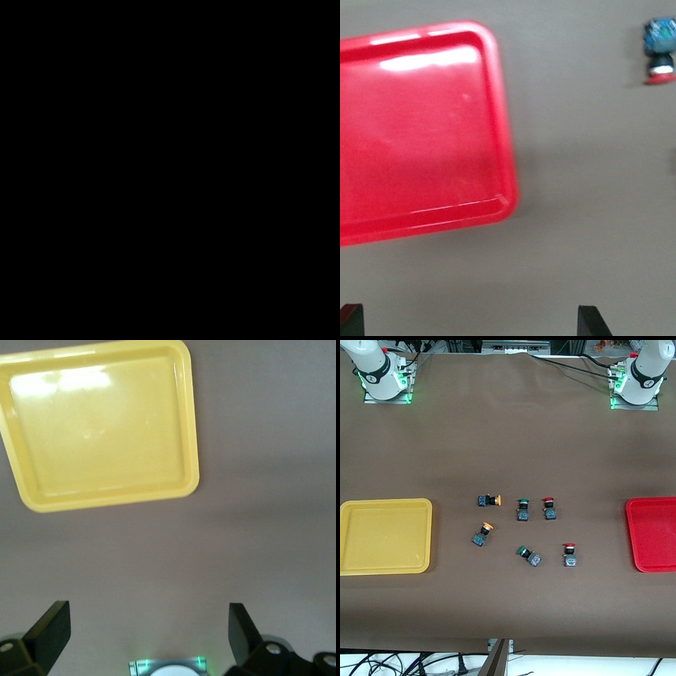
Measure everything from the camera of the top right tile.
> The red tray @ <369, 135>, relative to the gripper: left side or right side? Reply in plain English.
The side of the gripper that the red tray @ <369, 135> is on is the left.
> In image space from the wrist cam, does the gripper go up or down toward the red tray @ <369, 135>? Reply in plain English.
For the fingers to point right at the red tray @ <369, 135>, the wrist-cam view says move up.
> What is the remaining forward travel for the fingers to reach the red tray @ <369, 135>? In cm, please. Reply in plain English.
The approach-axis offset between the TCP and the red tray @ <369, 135> is 33.7 centimeters.
